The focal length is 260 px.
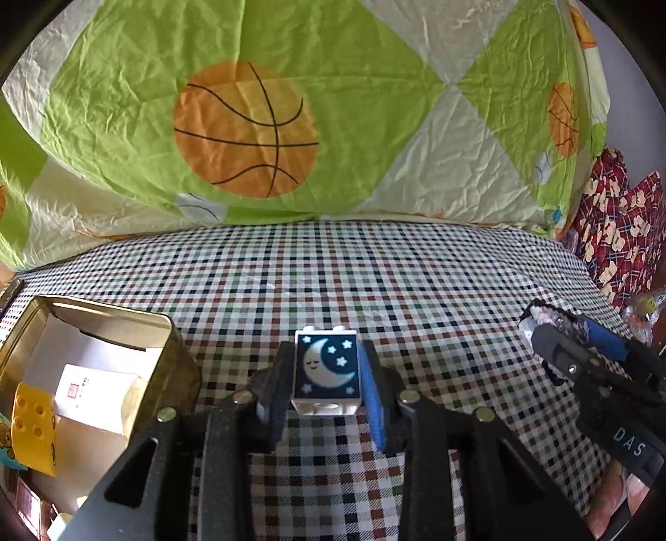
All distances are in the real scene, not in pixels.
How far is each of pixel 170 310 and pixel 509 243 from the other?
46.3 cm

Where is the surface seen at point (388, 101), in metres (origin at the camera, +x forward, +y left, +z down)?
(0.221, -0.070, -0.202)

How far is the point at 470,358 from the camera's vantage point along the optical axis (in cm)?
17.3

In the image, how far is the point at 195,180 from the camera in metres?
0.239

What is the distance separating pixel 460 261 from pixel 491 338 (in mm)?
120

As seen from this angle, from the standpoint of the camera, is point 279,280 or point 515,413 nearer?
point 515,413

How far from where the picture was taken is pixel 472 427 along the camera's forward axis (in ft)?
0.200

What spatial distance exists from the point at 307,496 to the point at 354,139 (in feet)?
1.021

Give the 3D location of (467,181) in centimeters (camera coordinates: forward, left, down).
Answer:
(30.1, -20.3, -14.8)

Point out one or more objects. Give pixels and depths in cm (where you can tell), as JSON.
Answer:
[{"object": "checked sheet", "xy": [375, 283], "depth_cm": 24.1}, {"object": "open gold tin", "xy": [175, 346], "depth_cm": 11.8}, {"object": "yellow brick", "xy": [33, 429]}, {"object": "white toy block", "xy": [326, 375], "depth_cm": 11.2}]

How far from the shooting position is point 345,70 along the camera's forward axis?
193 millimetres

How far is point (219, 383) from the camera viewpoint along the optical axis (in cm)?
15.1

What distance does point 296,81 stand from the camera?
0.634ft

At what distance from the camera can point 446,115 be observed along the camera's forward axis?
9.35 inches

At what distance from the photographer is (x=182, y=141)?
0.673 ft

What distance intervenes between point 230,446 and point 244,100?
0.272m

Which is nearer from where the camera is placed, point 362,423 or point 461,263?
point 362,423

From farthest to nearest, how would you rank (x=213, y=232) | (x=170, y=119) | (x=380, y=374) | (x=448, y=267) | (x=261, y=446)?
(x=213, y=232) → (x=448, y=267) → (x=170, y=119) → (x=380, y=374) → (x=261, y=446)
